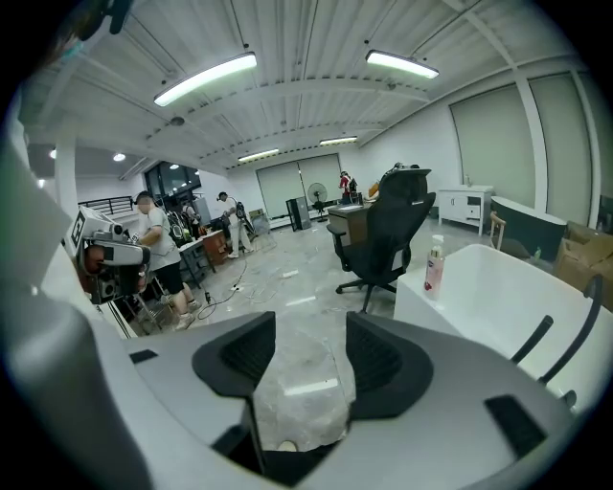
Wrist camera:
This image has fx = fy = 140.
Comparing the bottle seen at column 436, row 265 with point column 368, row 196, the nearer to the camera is the bottle seen at column 436, row 265.
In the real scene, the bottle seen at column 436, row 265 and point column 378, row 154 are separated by 5.32 m, point to point.
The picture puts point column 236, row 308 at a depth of 1.54 m.
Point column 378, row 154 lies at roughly 4.21 m from the camera.
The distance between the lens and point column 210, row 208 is 4.94 m.
